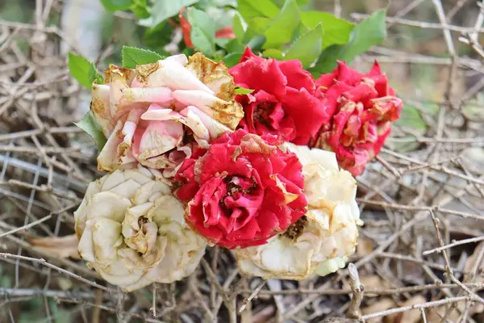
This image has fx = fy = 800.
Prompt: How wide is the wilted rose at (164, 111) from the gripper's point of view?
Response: 8 cm

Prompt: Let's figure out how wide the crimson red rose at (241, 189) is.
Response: 7 cm

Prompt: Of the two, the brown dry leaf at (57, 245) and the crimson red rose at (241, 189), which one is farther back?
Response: the brown dry leaf

